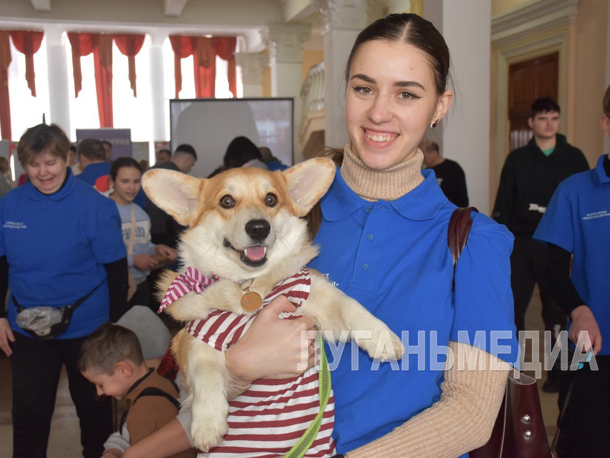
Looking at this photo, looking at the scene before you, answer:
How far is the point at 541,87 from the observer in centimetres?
919

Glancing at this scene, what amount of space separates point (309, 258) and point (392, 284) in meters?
0.28

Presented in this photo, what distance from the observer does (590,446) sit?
231 cm

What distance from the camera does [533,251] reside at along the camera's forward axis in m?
4.63

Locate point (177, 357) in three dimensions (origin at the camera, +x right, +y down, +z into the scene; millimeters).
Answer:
(-382, 384, 1727)

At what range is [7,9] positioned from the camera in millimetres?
13729

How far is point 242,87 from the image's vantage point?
19160 millimetres

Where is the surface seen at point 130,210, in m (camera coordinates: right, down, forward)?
(-1.47, -0.15, 4.86)

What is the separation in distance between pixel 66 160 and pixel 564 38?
293 inches

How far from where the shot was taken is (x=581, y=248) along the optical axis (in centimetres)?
254

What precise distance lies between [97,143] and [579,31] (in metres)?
6.58

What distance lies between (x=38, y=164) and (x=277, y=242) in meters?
2.03

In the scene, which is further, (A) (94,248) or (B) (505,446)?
(A) (94,248)

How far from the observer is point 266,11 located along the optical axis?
14533 mm

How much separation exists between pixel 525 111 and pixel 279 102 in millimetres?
4257

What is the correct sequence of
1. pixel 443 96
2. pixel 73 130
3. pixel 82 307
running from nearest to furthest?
pixel 443 96 < pixel 82 307 < pixel 73 130

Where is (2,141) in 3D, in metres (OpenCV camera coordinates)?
(-7.85, -2.27, 15.10)

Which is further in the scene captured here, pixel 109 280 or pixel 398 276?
pixel 109 280

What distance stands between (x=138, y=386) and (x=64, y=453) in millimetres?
1562

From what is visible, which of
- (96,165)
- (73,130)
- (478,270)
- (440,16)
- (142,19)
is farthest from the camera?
(73,130)

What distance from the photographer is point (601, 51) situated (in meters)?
7.42

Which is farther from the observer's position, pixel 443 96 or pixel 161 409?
pixel 161 409

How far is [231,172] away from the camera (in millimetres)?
1835
